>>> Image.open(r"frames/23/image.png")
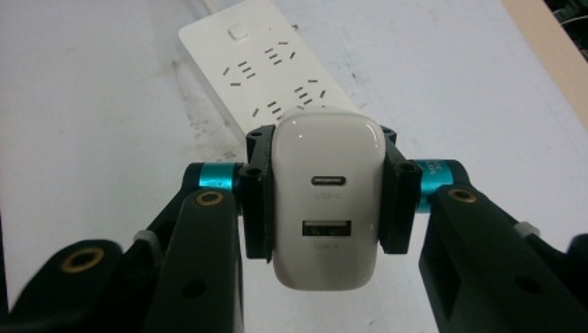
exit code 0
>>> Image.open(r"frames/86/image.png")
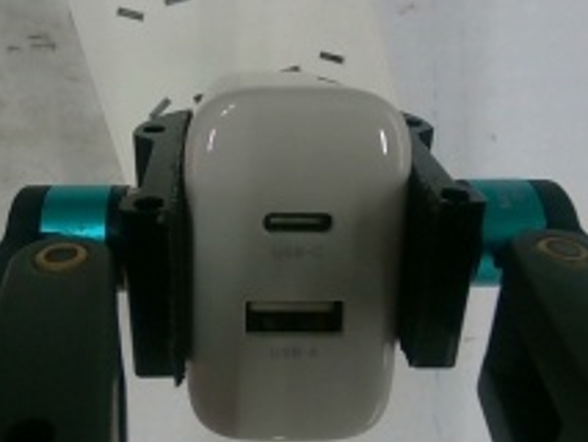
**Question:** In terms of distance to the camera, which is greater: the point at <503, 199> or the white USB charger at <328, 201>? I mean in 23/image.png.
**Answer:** point at <503, 199>

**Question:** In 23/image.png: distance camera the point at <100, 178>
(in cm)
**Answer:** 22.5

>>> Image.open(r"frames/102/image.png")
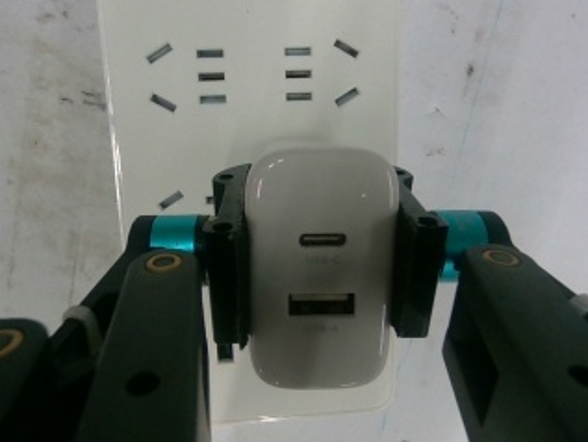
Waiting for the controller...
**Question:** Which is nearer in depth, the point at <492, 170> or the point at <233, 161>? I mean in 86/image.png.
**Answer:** point at <233, 161>

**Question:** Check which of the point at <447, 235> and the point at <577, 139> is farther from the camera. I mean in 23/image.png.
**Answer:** point at <577, 139>

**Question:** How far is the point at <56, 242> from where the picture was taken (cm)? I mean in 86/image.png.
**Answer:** 7.7

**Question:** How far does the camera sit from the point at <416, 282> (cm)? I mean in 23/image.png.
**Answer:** 22.9

